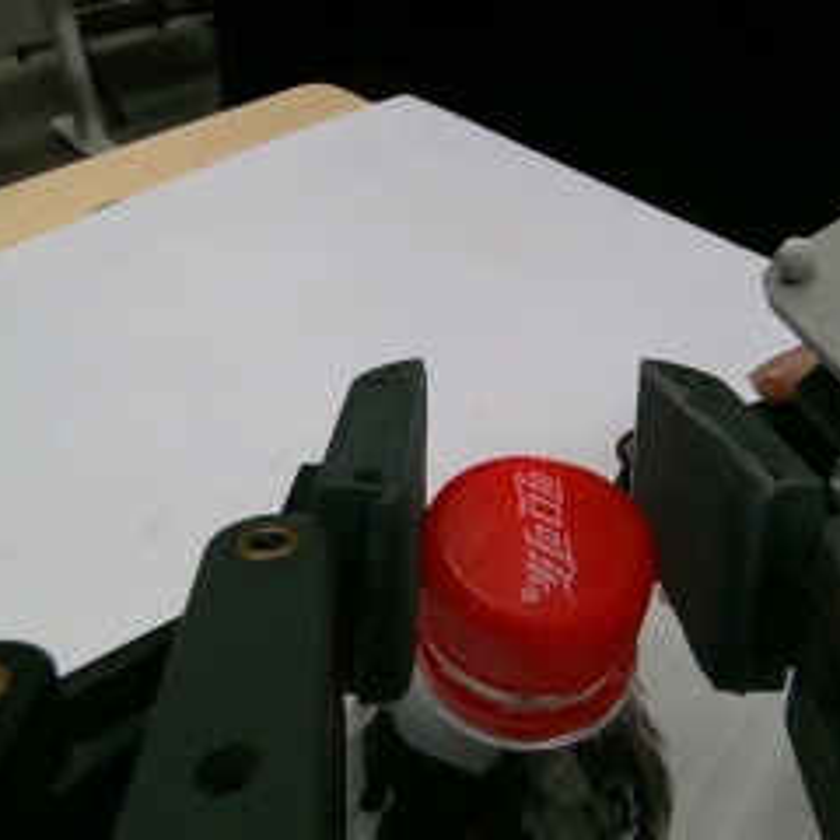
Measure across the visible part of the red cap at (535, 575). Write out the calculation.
True size ≈ 3.6 cm
Edge pixels: (528, 748), (541, 461)
Size in the image = √((541 − 528)² + (748 − 461)²) = 287 px
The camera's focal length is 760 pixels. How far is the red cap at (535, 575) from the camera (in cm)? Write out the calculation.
Distance = focal length × true size / size in the image = 760 × 3.6 / 287 = 9.5 cm
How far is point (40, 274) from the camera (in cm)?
40.5
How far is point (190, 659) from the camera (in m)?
0.06
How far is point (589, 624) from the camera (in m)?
0.09
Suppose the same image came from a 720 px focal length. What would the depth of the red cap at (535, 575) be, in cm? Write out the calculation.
Distance = focal length × true size / size in the image = 720 × 3.6 / 287 = 9.0 cm
